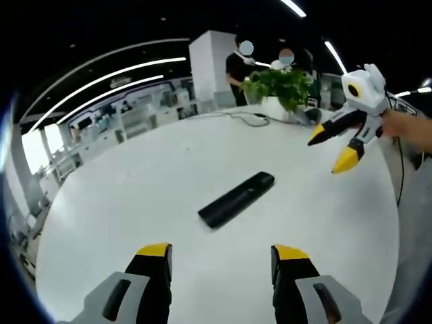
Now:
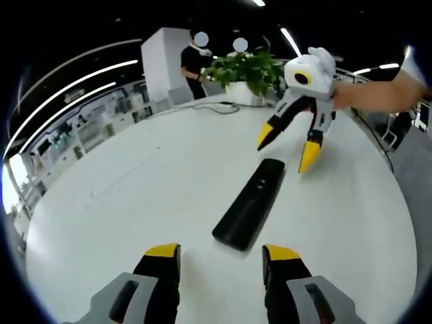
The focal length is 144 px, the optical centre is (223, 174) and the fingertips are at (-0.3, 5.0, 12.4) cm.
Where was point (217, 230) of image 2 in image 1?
[201, 211]
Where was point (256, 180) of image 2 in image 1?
[245, 188]
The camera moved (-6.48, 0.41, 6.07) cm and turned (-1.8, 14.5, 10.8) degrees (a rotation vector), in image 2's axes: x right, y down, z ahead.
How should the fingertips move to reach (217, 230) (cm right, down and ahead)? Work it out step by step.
Same point in image 1: (201, 211)
Lens distortion: small
Corrected for the turn = (201, 211) rotated by (1.8, -14.5, -10.8) degrees = (170, 216)
Parallax in x = 170 - 217 = -47 px
Pixels from centre = 170 - 223 = -53 px
Depth = (focal length · move right - pixels from centre · move ahead) / parallax = (144 · (-6.48) - (-53) · 6.07) / (-47) = (-933.12 - (-321.71)) / (-47) = -611.41 / (-47) = 13.0 cm
Right of the camera ≈ -0.6 cm
Down from the camera ≈ 5.4 cm
From the fingertips = (right, down, depth) - fingertips = (-0.6, 5.4, 13.0) - (-0.3, 5.0, 12.4) = (-0.3, 0.4, 0.6) cm
Between the fingers? maybe
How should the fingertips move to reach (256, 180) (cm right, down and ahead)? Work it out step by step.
Same point in image 1: (245, 188)
Lens distortion: small
Corrected for the turn = (245, 188) rotated by (1.8, -14.5, -10.8) degrees = (210, 182)
Parallax in x = 210 - 256 = -46 px
Pixels from centre = 210 - 223 = -13 px
Depth = (focal length · move right - pixels from centre · move ahead) / parallax = (144 · (-6.48) - (-13) · 6.07) / (-46) = (-933.12 - (-78.91)) / (-46) = -854.21 / (-46) = 18.6 cm
Right of the camera = (x - centre x) · depth / focal length = (256 - 223) · 18.6 / 144 = 4.3 cm
Down from the camera = (y - centre y) · depth / focal length = (180 - 174) · 18.6 / 144 = 0.8 cm
From the fingertips = (right, down, depth) - fingertips = (4.3, 0.8, 18.6) - (-0.3, 5.0, 12.4) = (4.6, -4.2, 6.2) cm
Between the fingers? no
